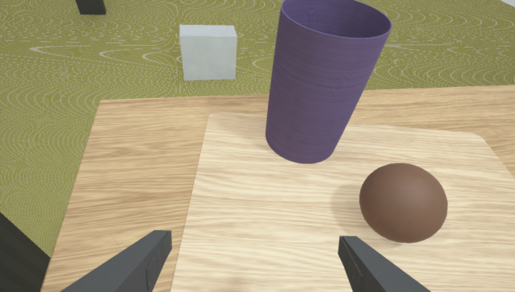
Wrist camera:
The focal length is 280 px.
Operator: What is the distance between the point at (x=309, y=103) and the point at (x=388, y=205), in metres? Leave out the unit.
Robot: 0.104
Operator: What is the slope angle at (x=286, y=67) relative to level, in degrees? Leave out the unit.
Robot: 89
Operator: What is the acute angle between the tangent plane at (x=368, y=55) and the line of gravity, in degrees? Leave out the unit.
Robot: 1
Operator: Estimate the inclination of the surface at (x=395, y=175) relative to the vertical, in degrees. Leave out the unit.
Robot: 57
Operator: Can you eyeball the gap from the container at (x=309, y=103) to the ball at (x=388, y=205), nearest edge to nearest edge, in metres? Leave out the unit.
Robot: 0.050
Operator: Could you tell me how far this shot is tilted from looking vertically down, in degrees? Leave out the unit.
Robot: 44
